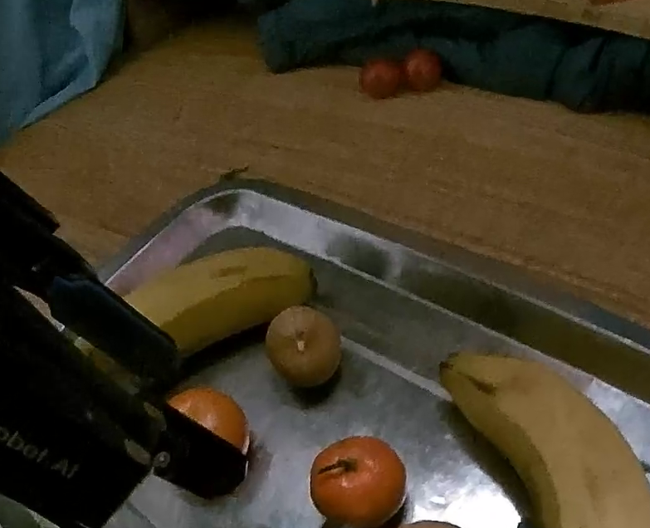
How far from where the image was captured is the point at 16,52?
1.466ft

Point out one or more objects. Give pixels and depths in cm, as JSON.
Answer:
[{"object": "dark blue cloth", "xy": [510, 49], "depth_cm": 33.2}]

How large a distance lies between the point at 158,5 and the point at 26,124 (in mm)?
153

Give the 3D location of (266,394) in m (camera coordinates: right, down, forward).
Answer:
(-0.023, 0.049, 0.233)

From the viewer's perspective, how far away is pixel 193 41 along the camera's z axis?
50.7 centimetres

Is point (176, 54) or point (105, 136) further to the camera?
point (176, 54)

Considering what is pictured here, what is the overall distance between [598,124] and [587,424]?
0.690ft

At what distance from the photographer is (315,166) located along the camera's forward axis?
331 millimetres

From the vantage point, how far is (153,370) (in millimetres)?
203

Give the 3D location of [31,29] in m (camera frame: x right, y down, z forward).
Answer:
(-0.246, -0.201, 0.448)

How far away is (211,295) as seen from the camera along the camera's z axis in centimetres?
24.0

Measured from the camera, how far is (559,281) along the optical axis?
0.241 meters

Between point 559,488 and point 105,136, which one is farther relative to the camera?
point 105,136

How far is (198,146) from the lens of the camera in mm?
375

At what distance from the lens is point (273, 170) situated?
0.338m

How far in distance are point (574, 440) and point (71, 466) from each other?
13.0 centimetres

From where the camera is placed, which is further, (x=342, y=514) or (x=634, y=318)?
(x=634, y=318)

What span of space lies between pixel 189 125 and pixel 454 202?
19.7 cm
